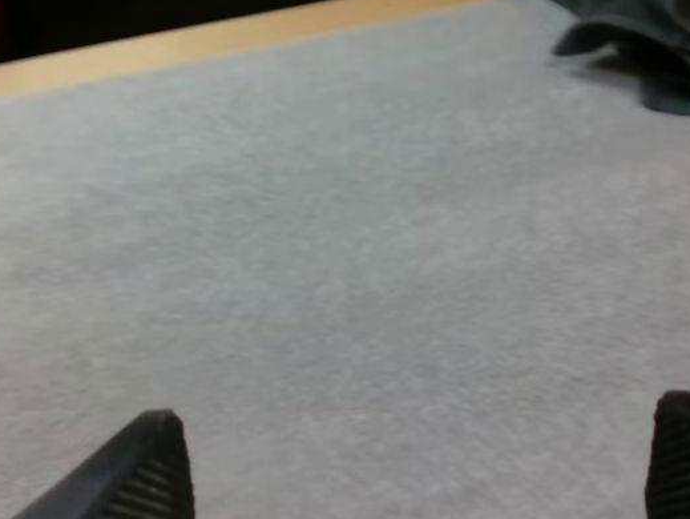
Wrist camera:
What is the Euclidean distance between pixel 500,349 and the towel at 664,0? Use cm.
They're about 30.2 cm apart.

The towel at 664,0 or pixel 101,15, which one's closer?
Going with the towel at 664,0.

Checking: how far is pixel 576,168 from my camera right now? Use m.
Maybe 0.551 m.

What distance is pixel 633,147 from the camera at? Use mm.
It's roughly 560 mm from the lens.

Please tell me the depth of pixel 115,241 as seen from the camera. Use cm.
Somewhere near 54.2 cm.

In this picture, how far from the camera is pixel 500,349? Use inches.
The camera is 17.9 in from pixel 500,349.

